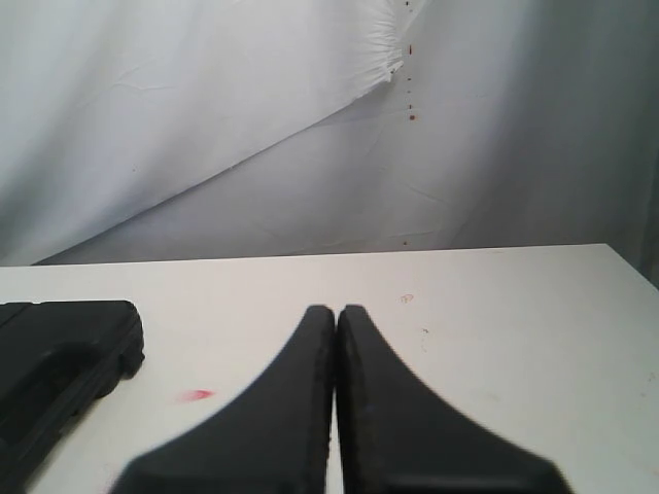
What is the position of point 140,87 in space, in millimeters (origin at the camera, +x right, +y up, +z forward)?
(-336, 248, 915)

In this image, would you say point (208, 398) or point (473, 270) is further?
point (473, 270)

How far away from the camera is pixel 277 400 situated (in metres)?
0.075

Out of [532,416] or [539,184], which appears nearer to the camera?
[532,416]

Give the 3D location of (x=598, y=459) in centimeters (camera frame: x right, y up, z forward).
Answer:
(19.5, -16.8, 36.9)

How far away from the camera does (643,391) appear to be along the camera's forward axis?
0.430 metres

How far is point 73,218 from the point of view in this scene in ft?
3.377

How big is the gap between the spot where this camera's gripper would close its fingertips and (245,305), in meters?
0.499

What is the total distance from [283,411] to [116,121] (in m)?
0.974

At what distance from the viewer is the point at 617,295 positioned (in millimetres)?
572

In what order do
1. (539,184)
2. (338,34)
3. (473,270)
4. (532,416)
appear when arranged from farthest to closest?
(539,184), (338,34), (473,270), (532,416)

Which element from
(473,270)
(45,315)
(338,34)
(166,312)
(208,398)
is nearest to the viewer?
(208,398)

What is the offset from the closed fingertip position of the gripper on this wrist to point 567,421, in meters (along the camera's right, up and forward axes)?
(0.187, -0.120, 0.284)

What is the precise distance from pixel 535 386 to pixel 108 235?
87.8 centimetres

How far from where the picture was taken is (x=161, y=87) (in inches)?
35.98

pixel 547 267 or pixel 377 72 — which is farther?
pixel 377 72

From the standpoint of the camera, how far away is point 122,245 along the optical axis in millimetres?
1054

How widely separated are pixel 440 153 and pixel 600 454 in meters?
0.644

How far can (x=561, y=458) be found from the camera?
372 mm

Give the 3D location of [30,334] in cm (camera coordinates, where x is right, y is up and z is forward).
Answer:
(-27.0, -9.8, 46.4)

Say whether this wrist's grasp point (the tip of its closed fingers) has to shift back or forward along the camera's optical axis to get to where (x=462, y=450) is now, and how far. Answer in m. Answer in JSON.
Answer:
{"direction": "back", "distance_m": 0.060}

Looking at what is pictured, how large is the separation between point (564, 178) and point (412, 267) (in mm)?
452

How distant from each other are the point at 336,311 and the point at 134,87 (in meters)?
0.619

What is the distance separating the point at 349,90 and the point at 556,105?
0.364 m

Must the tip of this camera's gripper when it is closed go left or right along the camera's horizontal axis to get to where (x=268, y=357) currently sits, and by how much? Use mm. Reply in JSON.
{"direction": "left", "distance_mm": 61}

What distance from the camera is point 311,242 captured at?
102.5cm

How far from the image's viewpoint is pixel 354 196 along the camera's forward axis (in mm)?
981
